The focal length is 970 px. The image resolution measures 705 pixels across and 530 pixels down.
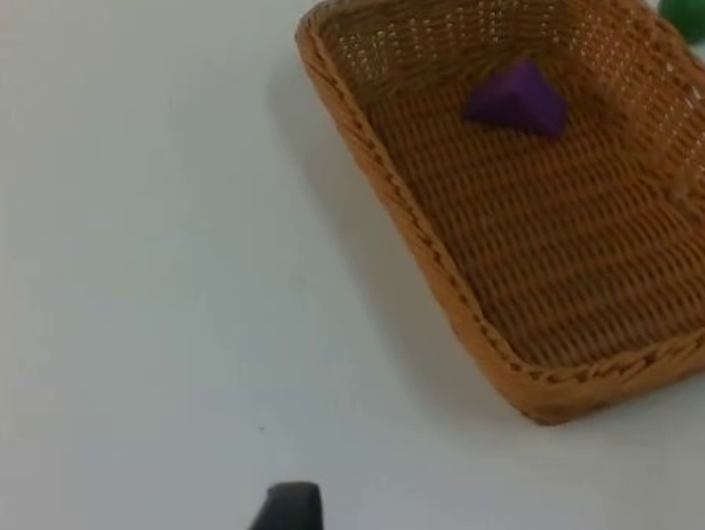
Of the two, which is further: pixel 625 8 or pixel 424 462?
pixel 625 8

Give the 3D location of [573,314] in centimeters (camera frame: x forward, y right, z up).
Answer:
(50.3, 11.4, -2.5)

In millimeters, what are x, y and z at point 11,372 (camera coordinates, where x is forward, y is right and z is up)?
(486, -170, -54)

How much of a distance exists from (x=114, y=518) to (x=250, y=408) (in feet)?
0.264

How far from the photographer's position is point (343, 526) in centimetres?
43.1

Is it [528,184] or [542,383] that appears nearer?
[542,383]

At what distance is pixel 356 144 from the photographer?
20.46 inches

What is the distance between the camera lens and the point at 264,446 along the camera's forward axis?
1.500 ft

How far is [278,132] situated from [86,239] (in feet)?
0.456

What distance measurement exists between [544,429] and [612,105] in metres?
0.238

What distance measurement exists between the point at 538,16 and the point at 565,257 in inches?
7.63

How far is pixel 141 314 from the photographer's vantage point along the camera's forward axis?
1.674 ft

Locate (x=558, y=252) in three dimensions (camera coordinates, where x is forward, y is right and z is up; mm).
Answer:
(533, 113, 7)

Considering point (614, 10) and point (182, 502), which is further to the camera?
point (614, 10)

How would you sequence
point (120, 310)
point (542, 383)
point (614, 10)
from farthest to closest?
point (614, 10) > point (120, 310) > point (542, 383)

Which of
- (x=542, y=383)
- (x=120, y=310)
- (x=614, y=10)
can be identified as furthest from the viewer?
(x=614, y=10)

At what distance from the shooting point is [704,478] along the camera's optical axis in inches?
17.62

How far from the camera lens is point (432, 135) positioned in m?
0.598

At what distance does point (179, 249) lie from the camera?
541 mm

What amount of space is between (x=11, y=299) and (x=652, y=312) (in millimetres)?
336

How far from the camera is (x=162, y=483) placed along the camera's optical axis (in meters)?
0.445

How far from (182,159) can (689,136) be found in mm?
297

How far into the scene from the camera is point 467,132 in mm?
599
